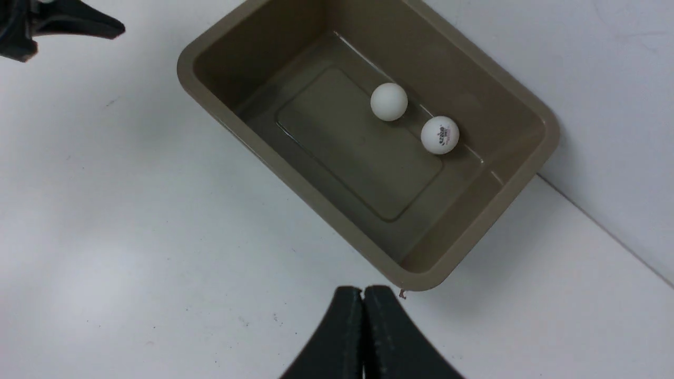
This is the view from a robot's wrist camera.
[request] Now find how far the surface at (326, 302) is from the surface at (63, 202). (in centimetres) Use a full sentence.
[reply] The surface at (63, 202) and the surface at (326, 302) sit about 27.0 centimetres from each other.
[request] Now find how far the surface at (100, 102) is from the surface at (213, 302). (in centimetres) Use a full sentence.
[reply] The surface at (213, 302) and the surface at (100, 102) sit about 24.4 centimetres from each other.
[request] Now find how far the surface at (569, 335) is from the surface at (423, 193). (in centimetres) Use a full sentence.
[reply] The surface at (423, 193) and the surface at (569, 335) sit about 20.6 centimetres from each other.
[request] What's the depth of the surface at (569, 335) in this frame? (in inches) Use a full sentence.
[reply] The surface at (569, 335) sits 19.3 inches from the camera.
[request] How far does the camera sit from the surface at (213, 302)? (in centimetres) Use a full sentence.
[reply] From the viewpoint of this photo, the surface at (213, 302) is 44.8 centimetres away.
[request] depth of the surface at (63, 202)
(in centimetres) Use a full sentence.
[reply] Relative to the camera, the surface at (63, 202) sits at a depth of 46.0 centimetres.
